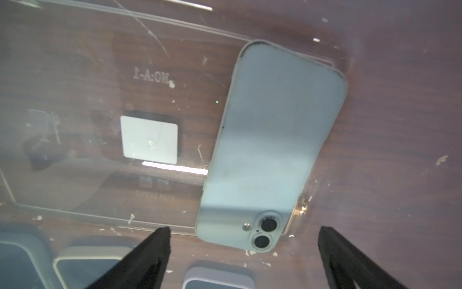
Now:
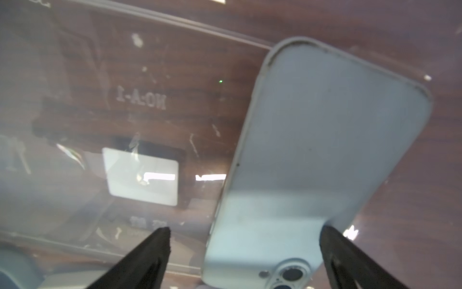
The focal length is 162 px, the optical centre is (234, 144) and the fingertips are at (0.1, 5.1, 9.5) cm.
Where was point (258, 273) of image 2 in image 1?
[241, 226]
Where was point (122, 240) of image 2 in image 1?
[131, 201]
